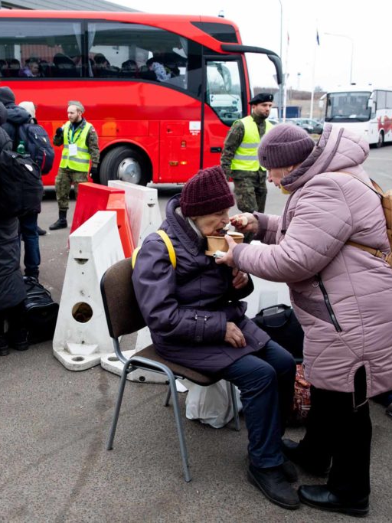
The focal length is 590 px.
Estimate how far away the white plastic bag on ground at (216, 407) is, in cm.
353.3
